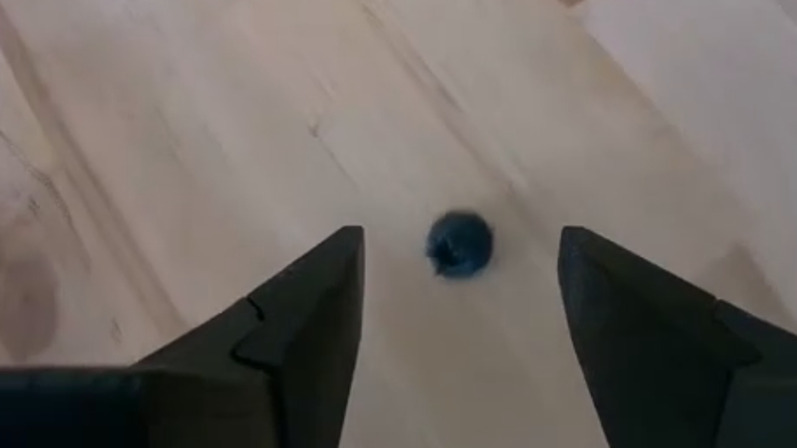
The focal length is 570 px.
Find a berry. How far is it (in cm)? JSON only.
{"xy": [460, 244], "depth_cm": 12.8}
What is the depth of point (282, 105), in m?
0.150
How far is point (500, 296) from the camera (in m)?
0.134
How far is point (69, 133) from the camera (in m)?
0.151
